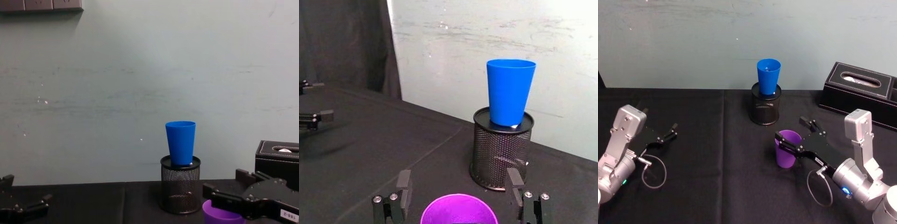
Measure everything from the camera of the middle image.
> Depth of the cup at (x=459, y=214) from the viewer? I need it in meters.
approx. 0.231m
> Which one is more distant from the lens: the surface at (x=341, y=10) or the surface at (x=369, y=183)?
the surface at (x=341, y=10)
> Please tell me whether the surface at (x=384, y=120) or the surface at (x=381, y=48) is farther from the camera.
the surface at (x=381, y=48)
> farther from camera: the surface at (x=400, y=217) or the surface at (x=445, y=123)?
the surface at (x=445, y=123)
> Could you estimate how far the surface at (x=437, y=177) is from the camera? I need it in meters.
approx. 0.364m
> how far apart the cup at (x=459, y=214) and the surface at (x=400, y=217)
I need it in meters.
approx. 0.118m
